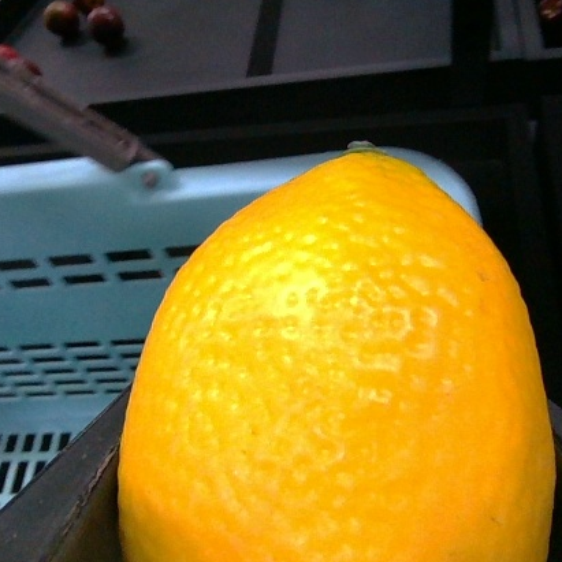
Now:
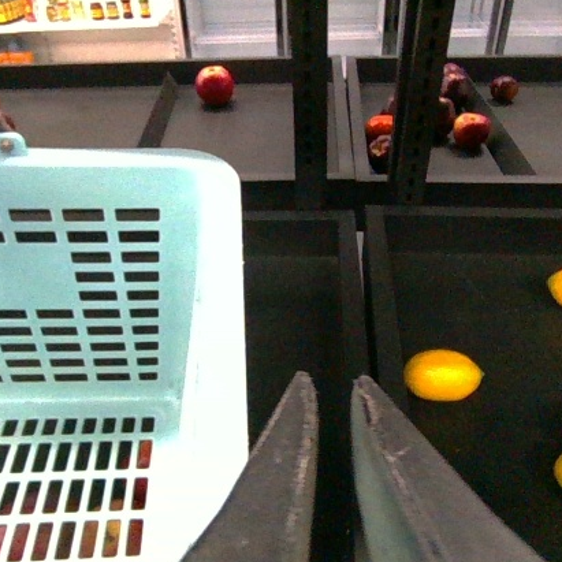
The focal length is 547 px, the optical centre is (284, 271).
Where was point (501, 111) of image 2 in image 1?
out of view
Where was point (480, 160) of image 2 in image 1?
out of view
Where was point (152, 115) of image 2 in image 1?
out of view
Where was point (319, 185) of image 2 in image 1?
[481, 74]
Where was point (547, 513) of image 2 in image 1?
out of view
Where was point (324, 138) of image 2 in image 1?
[492, 14]
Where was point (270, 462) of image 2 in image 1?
on the gripper
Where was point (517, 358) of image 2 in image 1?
out of view
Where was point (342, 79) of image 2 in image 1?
out of view
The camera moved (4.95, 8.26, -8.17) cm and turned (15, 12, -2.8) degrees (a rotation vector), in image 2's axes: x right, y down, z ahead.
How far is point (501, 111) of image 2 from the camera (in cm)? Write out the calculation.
In image 1: out of view, so can't triangulate
Depth by eye ~ 123.3 cm
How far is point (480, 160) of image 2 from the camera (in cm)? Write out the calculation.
In image 1: out of view, so can't triangulate
Depth by eye ~ 105.9 cm
